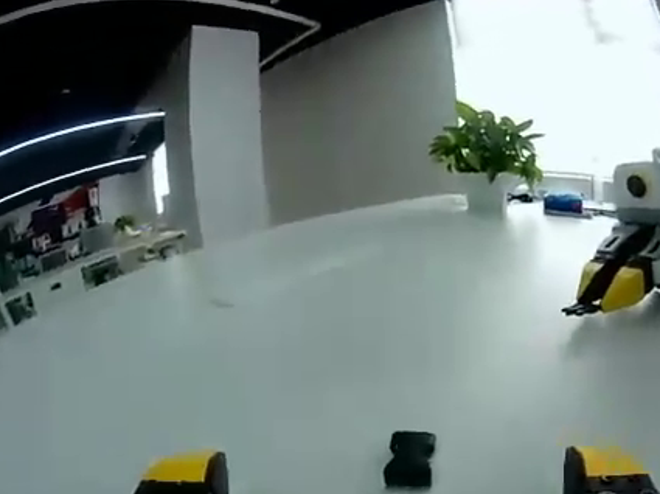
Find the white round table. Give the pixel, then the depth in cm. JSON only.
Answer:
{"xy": [340, 331], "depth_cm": 26.0}

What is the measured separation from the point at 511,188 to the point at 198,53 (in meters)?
2.83

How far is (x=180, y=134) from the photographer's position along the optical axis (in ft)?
8.64

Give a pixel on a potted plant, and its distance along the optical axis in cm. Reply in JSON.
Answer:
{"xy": [489, 153], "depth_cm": 90.0}

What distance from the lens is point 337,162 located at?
313.6 cm

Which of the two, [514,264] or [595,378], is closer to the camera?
[595,378]

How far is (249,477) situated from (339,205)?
123.84 inches

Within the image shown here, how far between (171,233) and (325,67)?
213.8cm

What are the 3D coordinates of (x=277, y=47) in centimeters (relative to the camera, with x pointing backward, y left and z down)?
(-315.9, 67.4, -224.0)

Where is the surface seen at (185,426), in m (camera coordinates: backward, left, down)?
(-0.160, 0.091, 0.100)

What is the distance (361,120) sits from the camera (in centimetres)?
287.2

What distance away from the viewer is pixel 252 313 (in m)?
0.33

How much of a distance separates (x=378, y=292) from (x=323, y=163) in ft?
10.02

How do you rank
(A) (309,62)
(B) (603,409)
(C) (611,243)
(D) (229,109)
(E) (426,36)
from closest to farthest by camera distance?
(B) (603,409)
(C) (611,243)
(E) (426,36)
(D) (229,109)
(A) (309,62)

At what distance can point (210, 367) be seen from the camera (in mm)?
228

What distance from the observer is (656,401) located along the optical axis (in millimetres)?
98

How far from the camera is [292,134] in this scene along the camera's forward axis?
3457 mm

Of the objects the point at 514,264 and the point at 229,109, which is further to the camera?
the point at 229,109

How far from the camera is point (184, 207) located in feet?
9.14
